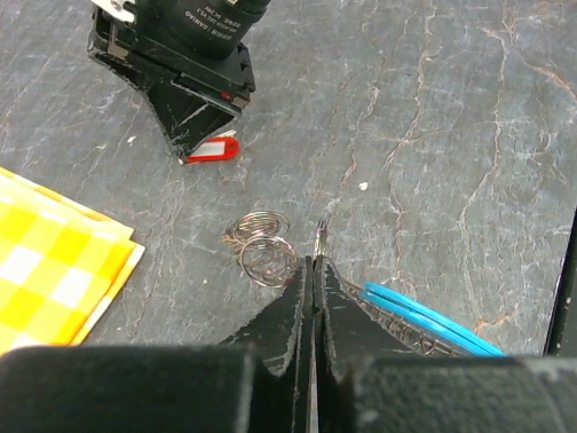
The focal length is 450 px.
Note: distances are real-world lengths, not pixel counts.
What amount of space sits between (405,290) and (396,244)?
3.5 centimetres

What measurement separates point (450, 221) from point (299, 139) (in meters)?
0.139

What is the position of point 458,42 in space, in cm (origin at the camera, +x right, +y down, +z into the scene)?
(16.3, -16.6, 41.6)

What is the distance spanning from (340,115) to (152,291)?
0.675 ft

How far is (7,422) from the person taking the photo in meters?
0.032

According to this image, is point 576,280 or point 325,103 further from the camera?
point 325,103

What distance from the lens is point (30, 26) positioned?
19.44 inches

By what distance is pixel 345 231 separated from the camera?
323 mm

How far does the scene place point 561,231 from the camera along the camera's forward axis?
30.4 cm

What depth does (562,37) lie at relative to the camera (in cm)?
40.6

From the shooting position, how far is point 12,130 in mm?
414

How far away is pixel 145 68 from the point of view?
26.9 cm

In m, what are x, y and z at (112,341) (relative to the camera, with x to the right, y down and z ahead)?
(-0.114, 0.081, 0.300)

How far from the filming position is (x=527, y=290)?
0.935 feet

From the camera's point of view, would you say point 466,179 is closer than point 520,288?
No

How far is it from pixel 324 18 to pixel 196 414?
475 mm

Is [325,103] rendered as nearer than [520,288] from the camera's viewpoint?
No

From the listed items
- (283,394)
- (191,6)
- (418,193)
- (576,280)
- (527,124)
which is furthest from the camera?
(527,124)

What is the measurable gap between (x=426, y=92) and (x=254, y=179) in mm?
171

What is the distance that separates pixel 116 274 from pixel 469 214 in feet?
0.830

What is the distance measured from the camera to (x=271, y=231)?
0.329 m

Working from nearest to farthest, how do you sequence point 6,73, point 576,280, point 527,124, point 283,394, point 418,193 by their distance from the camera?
1. point 283,394
2. point 576,280
3. point 418,193
4. point 527,124
5. point 6,73

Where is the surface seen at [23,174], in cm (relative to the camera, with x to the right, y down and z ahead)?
(-21.8, -3.5, 38.4)
